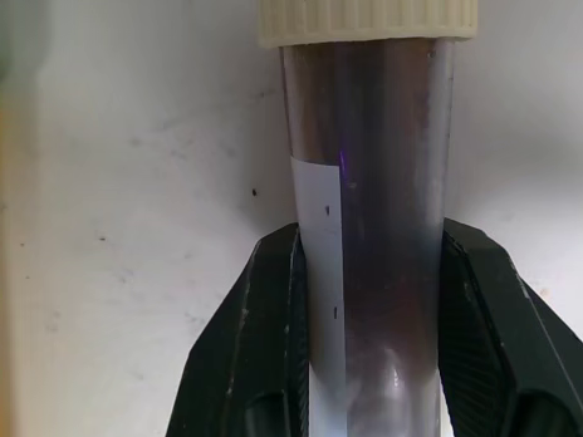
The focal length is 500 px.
1. From the camera, how far is the brown-red tube at column 373, row 263?
7.5 cm.
2. From the camera, how far is the spot at pixel column 37, row 274?
11.0 cm.
3. From the camera, how far is the spot at pixel column 34, row 227?
10.6 cm.
4. From the camera, how far is the spot at pixel column 14, row 6?
9.1 cm.
5. From the camera, how far is the spot at pixel column 302, row 107?
7.2 cm.
6. From the camera, how far is the spot at pixel column 14, row 404?
12.1 cm.
7. I'd like the distance from the camera to the spot at pixel column 504, row 219.
9.7 cm.
